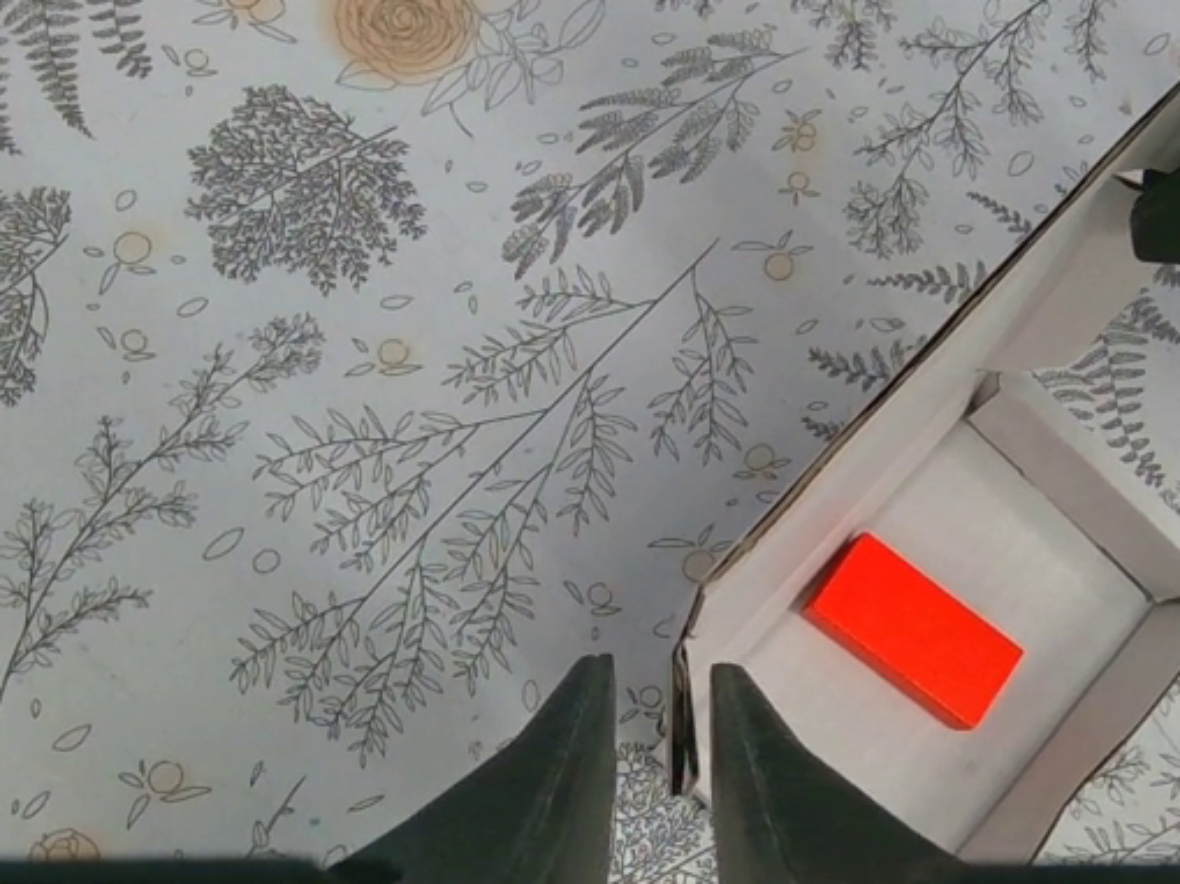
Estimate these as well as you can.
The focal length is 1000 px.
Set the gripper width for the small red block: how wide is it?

26 millimetres.

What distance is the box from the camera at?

272 millimetres.

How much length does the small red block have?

50 millimetres.

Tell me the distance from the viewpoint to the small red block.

246 millimetres.

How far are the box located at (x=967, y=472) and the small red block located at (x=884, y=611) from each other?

53 millimetres.

